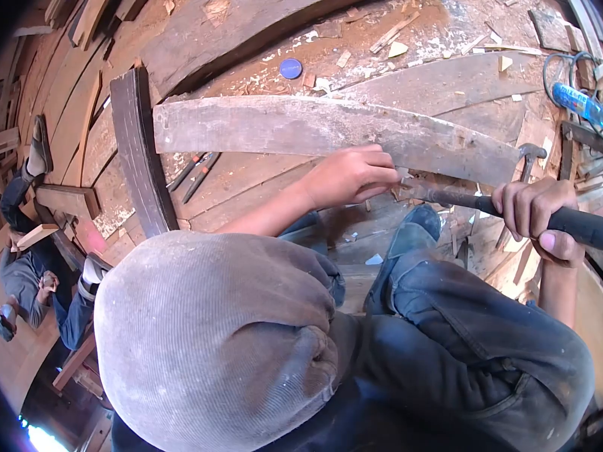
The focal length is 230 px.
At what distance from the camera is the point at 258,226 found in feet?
0.923

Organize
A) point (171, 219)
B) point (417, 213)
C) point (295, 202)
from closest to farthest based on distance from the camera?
point (295, 202) < point (417, 213) < point (171, 219)

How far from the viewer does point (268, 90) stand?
14.60 inches

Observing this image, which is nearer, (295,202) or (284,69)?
(295,202)

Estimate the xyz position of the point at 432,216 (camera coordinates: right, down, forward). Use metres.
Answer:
(0.282, -0.020, 0.440)

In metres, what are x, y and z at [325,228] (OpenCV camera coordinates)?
(0.054, 0.005, 0.519)

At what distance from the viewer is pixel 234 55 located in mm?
294

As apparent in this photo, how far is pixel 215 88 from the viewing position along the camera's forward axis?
0.373 meters

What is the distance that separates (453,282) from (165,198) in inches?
24.32

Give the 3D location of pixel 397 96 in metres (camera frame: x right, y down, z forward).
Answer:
(0.172, -0.233, 0.343)

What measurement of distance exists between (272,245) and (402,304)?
12.58 inches

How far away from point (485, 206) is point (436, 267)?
17.2 centimetres

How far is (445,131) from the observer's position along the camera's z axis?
318 mm

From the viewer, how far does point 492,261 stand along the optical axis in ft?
1.738

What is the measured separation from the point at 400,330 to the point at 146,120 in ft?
2.141

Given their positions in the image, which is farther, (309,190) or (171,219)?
(171,219)

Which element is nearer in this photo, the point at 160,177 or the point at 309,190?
the point at 309,190

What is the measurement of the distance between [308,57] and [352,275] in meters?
0.471

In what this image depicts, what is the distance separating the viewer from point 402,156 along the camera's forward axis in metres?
0.353

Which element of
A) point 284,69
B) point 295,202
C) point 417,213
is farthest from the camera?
point 417,213

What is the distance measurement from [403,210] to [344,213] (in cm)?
13.4

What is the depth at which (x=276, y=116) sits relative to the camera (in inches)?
13.25

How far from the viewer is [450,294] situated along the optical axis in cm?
27.0
